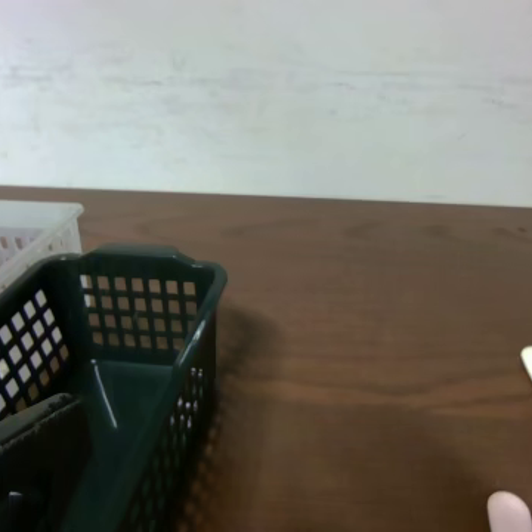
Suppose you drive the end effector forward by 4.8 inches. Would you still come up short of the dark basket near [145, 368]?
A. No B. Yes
B. Yes
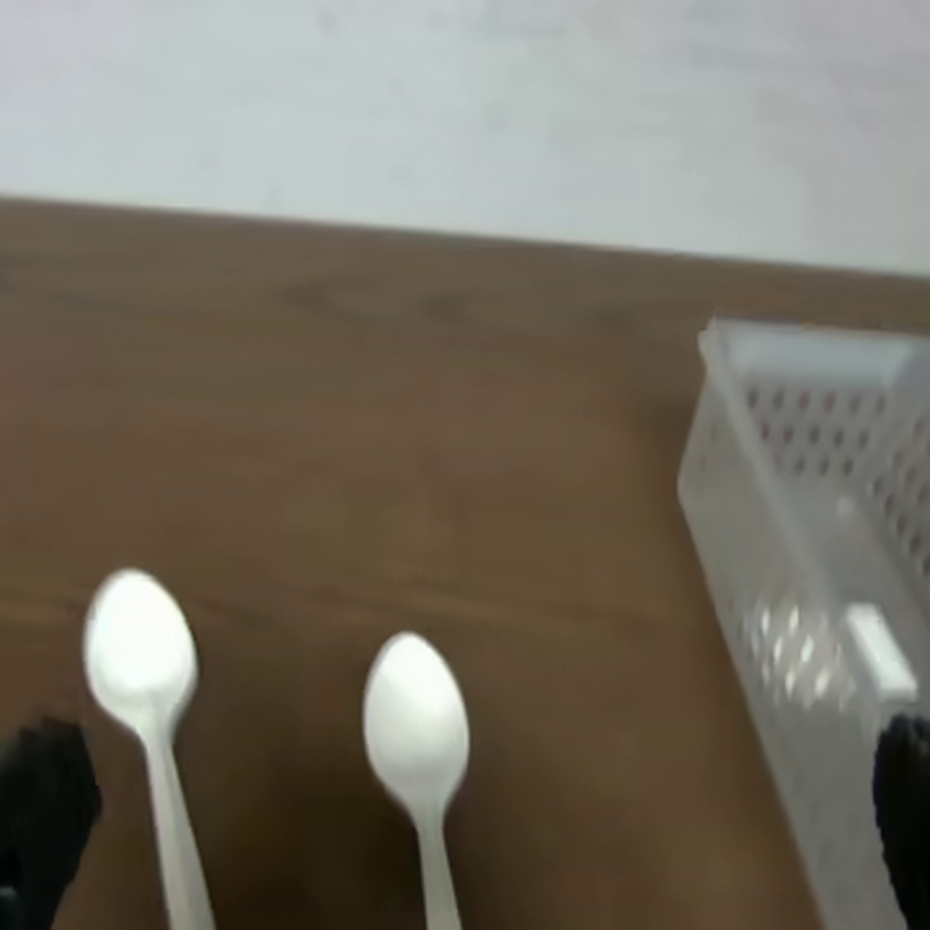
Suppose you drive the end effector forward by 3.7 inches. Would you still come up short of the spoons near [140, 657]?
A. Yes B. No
A. Yes
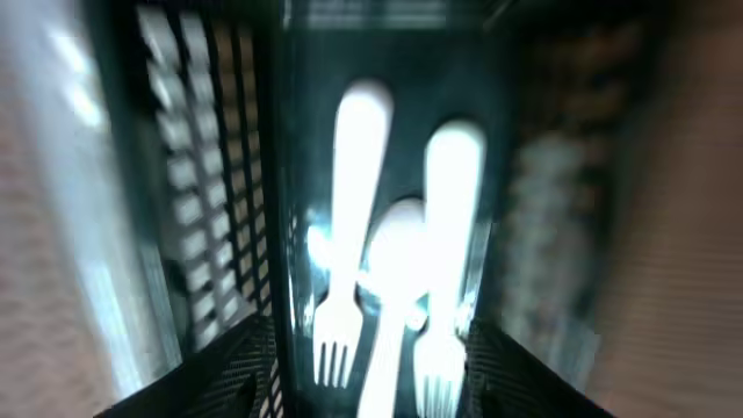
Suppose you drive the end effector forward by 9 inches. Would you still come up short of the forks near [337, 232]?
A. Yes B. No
B. No
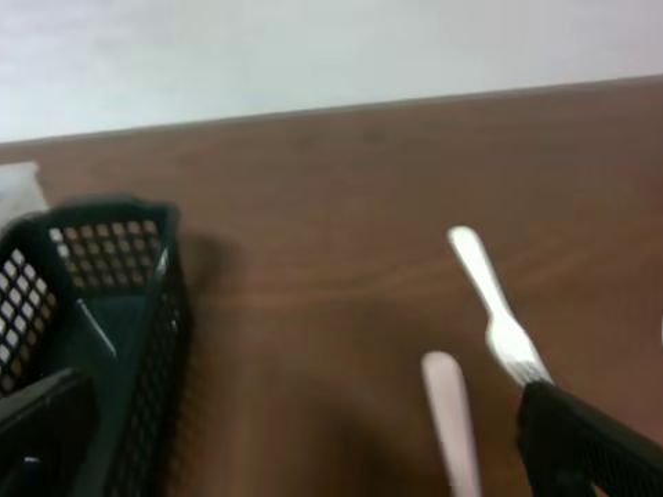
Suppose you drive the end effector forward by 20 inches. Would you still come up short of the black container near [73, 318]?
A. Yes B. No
B. No
